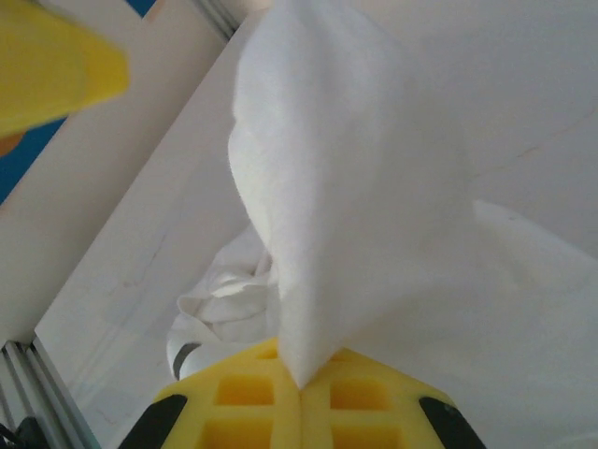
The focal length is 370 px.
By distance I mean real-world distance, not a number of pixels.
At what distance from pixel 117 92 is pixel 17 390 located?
1.888 feet

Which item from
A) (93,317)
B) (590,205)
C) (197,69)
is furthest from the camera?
(197,69)

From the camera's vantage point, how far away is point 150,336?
1.350 feet

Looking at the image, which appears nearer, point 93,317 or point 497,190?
point 497,190

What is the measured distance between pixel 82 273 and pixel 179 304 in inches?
12.48

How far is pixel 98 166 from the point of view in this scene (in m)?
0.656

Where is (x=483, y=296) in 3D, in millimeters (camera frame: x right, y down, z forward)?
(114, 44, 223)

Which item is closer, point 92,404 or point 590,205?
point 590,205

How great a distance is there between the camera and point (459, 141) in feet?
0.990

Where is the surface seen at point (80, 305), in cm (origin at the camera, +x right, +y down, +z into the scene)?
(-31.8, 11.9, 53.5)

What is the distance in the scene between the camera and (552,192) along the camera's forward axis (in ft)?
0.824

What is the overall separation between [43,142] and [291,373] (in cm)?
68.3

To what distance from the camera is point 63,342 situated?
20.15 inches

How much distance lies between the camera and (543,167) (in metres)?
0.263

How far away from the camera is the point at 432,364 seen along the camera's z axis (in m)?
0.214

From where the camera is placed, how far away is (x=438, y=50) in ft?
1.254

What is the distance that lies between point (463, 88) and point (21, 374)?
68.9 cm

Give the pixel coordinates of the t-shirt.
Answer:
[374, 187]
